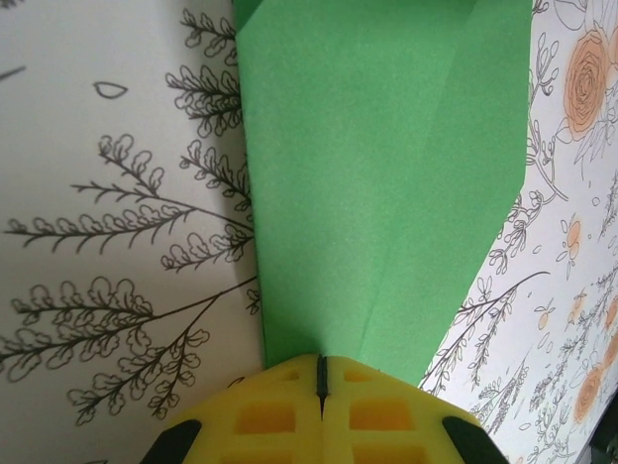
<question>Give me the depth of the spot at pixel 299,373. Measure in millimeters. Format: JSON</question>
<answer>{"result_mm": 80}</answer>
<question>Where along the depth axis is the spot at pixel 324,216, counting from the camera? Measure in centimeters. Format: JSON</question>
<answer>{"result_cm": 8.0}</answer>
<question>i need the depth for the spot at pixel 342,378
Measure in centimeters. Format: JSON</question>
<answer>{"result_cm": 7.9}</answer>
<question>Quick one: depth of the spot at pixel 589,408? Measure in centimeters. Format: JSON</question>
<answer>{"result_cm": 25.6}</answer>
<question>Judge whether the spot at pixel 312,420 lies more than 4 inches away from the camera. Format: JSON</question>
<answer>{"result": false}</answer>
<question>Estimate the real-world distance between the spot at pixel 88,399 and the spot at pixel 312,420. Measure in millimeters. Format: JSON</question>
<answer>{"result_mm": 38}</answer>
